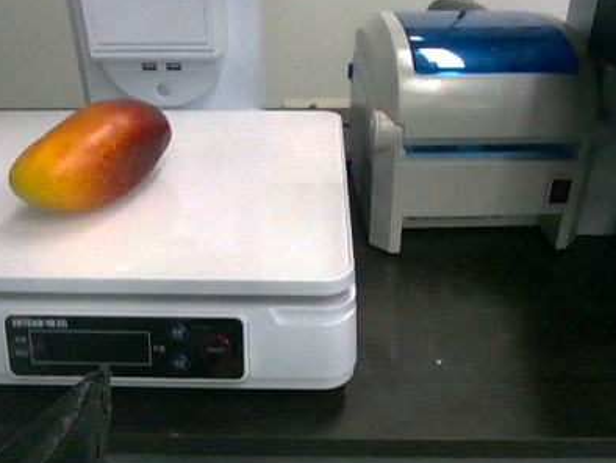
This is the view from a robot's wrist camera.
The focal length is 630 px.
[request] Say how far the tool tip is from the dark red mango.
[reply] approximately 0.317 m
